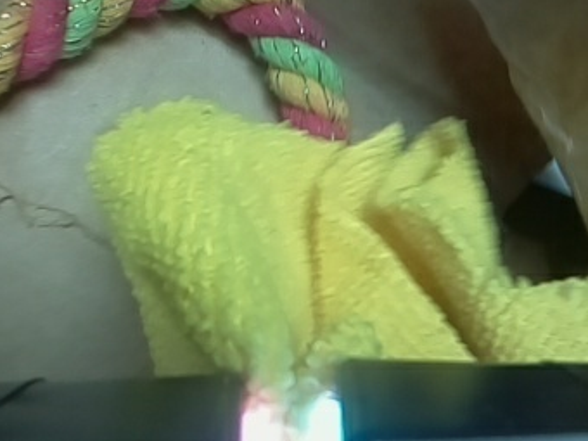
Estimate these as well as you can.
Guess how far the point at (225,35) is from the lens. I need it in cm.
~15.1 cm
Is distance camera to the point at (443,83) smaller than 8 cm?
no
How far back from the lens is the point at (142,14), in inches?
~5.3 in
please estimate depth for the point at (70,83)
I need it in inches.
~5.4 in
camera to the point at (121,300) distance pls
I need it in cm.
~14.2 cm
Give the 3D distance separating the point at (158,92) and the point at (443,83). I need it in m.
~0.077 m
